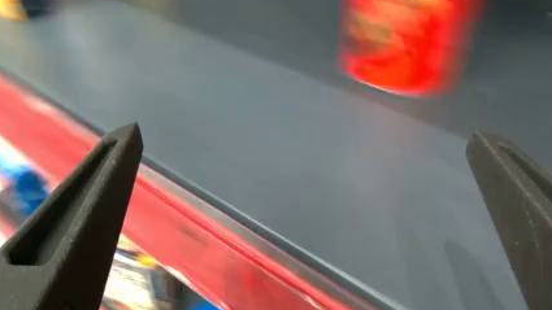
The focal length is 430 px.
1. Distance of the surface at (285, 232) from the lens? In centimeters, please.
Relative to the camera, the surface at (285, 232) sits at a depth of 21.3 cm.
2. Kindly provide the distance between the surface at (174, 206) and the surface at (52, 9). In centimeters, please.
The surface at (174, 206) and the surface at (52, 9) are 30.1 cm apart.
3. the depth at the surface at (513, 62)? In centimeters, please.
The range from the camera to the surface at (513, 62) is 31.4 cm.
